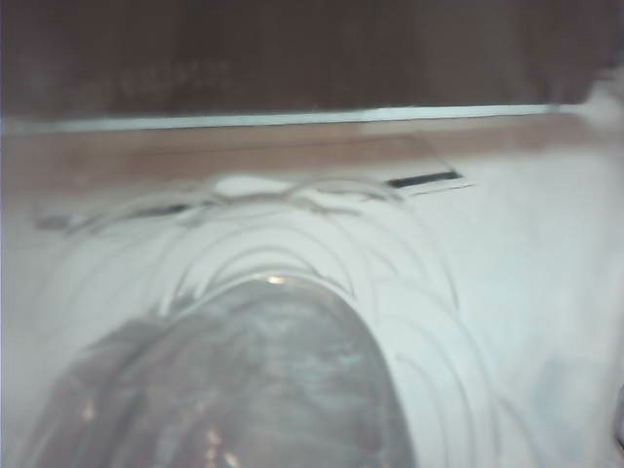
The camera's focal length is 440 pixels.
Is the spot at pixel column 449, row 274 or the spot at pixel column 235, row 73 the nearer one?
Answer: spot at pixel column 449, row 274
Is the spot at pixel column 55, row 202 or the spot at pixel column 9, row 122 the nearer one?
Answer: spot at pixel column 55, row 202
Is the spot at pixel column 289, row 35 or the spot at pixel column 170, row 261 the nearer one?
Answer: spot at pixel column 170, row 261
